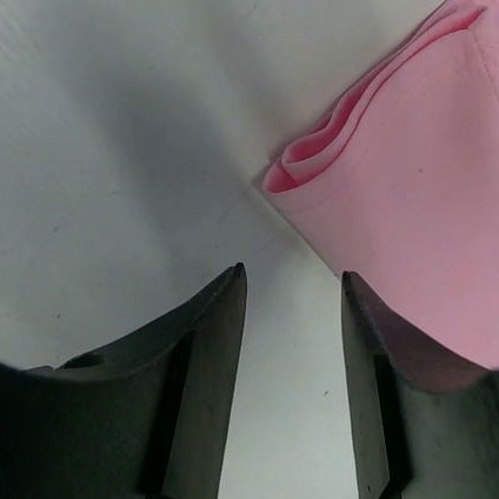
* **end effector lateral offset to the pink cloth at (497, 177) (centimeters; use signs: + is right):** 9.1
* **TCP to the pink cloth along tool axis (centimeters):** 7.2
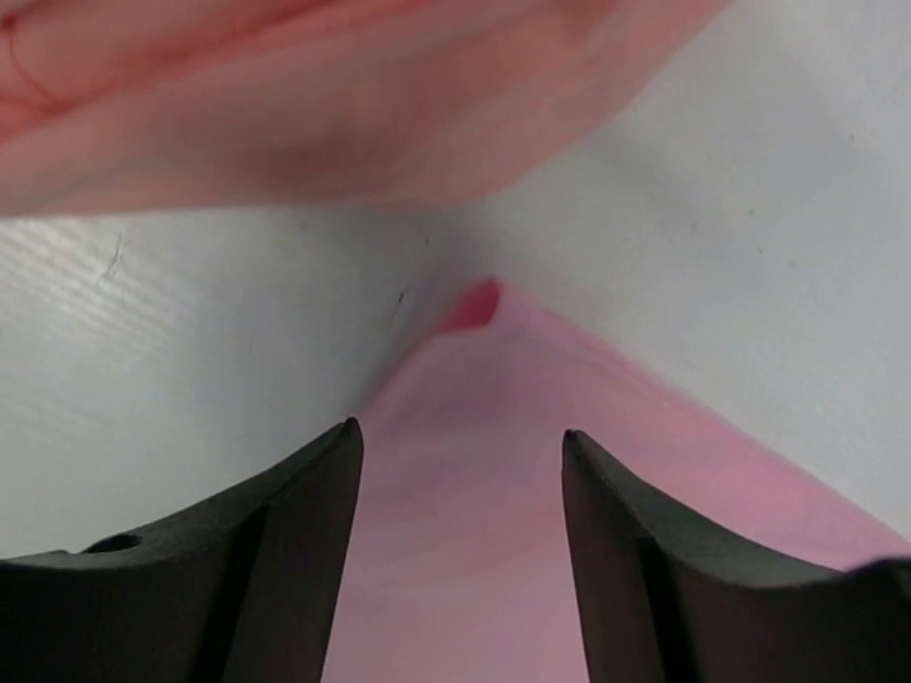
* **end effector lateral offset to the pink cloth at (458, 635) (centimeters; count right as positive):** -0.5
